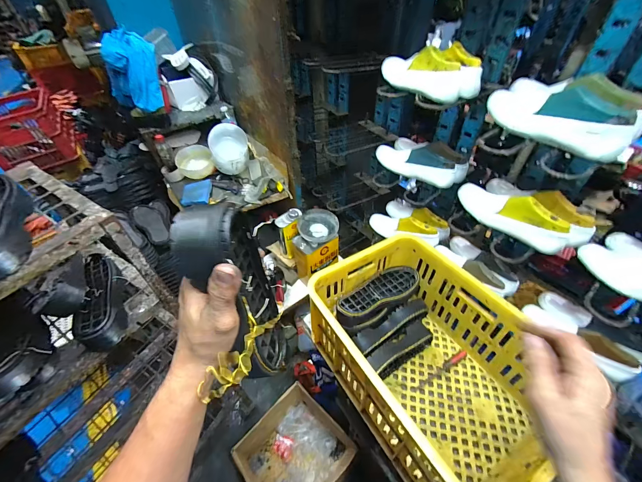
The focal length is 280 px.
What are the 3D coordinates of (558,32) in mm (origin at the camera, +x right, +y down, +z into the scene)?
(928, -812, 1091)

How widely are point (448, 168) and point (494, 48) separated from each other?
1.072 ft

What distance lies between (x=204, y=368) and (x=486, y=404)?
0.678 m

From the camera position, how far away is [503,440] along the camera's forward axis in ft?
1.981

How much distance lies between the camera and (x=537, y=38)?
3.768ft

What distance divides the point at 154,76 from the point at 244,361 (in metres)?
1.235

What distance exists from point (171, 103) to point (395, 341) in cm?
135.0

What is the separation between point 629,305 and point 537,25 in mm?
1191

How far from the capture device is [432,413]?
25.82 inches

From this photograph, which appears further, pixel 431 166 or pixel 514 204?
pixel 431 166

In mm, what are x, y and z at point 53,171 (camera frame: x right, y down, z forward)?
(-1535, -401, 1617)

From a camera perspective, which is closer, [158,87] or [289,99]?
[289,99]

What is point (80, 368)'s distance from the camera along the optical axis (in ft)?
1.731

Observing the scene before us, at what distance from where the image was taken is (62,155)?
1623 millimetres

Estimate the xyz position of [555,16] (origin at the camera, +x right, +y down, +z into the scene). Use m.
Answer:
(0.905, -0.865, 1.079)

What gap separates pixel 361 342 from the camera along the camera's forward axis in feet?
2.387

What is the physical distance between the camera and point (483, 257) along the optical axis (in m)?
0.914

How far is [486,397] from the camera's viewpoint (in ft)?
2.203

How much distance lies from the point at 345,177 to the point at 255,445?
1.275m

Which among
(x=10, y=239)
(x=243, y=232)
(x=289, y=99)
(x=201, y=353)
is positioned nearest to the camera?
(x=201, y=353)

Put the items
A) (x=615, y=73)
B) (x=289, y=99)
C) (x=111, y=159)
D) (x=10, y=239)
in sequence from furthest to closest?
(x=111, y=159)
(x=289, y=99)
(x=615, y=73)
(x=10, y=239)

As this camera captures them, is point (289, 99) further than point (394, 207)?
No

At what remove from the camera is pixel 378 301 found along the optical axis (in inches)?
29.32
